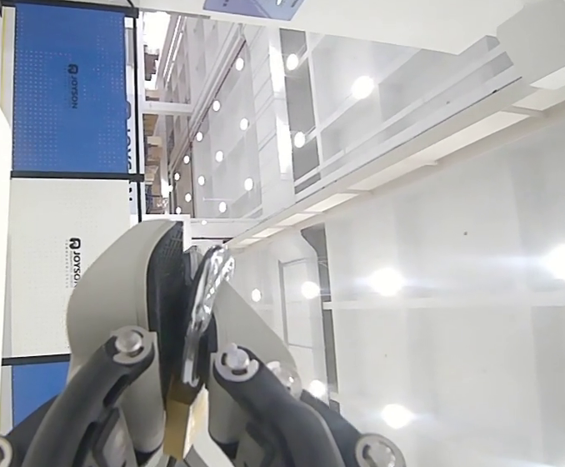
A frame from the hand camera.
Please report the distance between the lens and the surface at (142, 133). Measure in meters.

3.32

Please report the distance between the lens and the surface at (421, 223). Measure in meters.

7.25

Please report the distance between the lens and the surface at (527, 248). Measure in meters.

6.20

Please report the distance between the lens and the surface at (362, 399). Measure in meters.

7.82

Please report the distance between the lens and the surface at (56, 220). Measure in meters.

2.96

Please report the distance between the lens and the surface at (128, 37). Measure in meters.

3.38

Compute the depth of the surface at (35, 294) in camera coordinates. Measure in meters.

2.81

